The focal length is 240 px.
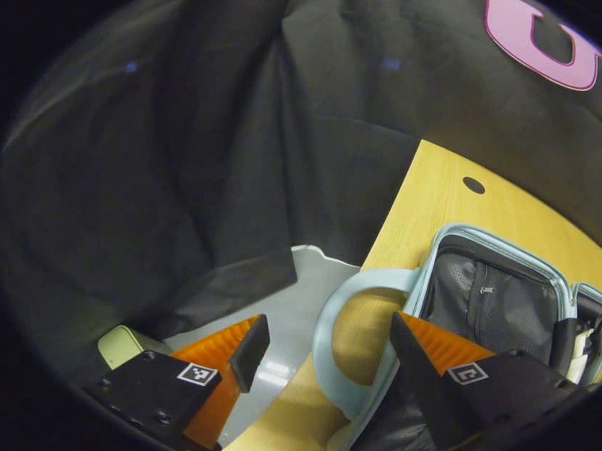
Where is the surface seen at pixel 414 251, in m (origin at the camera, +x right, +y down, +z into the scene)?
(0.133, 0.035, 0.248)

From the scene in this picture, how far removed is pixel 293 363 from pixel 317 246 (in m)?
0.573

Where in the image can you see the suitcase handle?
[325,335]

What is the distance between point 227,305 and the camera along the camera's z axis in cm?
73.3

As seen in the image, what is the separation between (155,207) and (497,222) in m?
0.671

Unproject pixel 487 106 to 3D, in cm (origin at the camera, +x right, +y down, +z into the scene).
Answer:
(38.2, -29.3, 30.2)

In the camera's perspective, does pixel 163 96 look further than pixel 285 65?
No

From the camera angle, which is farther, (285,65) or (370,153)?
(370,153)

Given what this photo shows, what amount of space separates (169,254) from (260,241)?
0.303 metres

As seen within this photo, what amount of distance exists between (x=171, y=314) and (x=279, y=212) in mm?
501

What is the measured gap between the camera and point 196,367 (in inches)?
2.64

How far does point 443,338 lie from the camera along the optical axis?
0.088 meters

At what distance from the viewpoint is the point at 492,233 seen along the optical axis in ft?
0.590

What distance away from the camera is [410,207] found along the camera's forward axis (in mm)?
305

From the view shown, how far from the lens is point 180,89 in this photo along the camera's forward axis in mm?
311

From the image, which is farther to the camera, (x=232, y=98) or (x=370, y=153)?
(x=370, y=153)

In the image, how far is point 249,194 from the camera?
1.987 ft

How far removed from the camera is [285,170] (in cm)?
66.5
